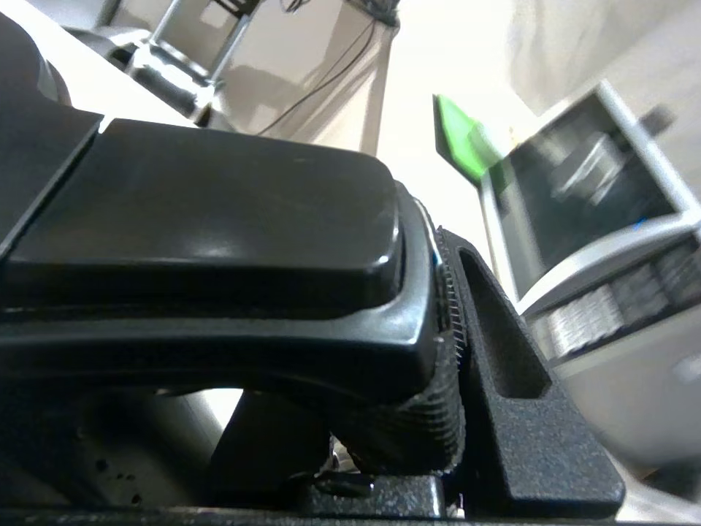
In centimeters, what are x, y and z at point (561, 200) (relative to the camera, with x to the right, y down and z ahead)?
(32.0, -9.4, 71.0)

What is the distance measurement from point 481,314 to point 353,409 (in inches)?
1.41

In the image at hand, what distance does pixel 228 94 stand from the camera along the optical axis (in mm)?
1625

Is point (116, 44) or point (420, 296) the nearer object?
point (420, 296)

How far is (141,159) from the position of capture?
0.223ft

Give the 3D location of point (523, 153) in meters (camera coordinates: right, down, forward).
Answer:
(0.315, -0.200, 0.855)

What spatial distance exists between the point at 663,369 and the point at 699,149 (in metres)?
0.724

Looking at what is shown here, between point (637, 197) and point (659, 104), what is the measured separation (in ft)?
2.598

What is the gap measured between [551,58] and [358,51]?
60.0 centimetres

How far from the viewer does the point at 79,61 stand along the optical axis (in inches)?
17.36

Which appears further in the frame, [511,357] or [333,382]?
[511,357]

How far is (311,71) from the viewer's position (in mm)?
1565

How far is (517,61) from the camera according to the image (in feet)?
4.788

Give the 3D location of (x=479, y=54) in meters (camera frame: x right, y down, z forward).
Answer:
(0.402, -0.647, 1.458)

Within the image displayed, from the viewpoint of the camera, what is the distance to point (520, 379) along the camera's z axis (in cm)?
7.6

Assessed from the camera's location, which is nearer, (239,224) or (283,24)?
(239,224)

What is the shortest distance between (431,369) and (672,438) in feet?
2.643

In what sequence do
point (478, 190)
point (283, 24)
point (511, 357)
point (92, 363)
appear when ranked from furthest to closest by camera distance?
point (283, 24), point (478, 190), point (511, 357), point (92, 363)

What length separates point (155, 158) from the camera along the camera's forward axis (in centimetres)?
6.9

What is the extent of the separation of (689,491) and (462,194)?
0.585m

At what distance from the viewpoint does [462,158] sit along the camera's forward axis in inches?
36.82

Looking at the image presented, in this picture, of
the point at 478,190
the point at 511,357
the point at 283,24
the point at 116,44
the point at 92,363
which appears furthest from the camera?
the point at 283,24

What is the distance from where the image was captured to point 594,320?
0.562m
